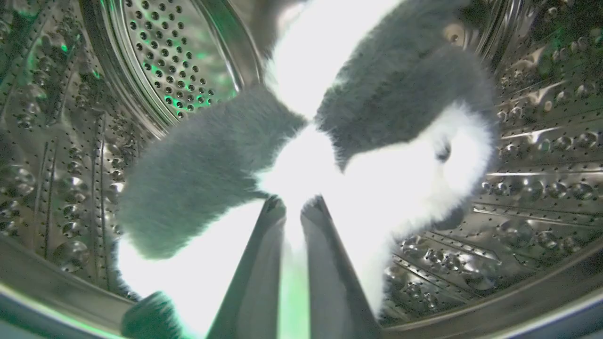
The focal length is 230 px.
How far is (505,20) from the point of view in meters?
0.264

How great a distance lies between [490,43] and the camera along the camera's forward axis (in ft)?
0.946

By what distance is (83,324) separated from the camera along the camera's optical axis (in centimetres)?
10.9

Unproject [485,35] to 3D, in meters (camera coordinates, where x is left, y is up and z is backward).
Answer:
(-0.248, 0.171, -0.291)

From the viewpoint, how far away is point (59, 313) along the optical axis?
105mm

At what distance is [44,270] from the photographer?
0.112 m

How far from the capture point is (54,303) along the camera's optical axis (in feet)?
0.350

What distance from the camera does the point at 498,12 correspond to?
0.271 meters

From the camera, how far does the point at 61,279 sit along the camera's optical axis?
0.115 meters

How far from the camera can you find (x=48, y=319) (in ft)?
0.331
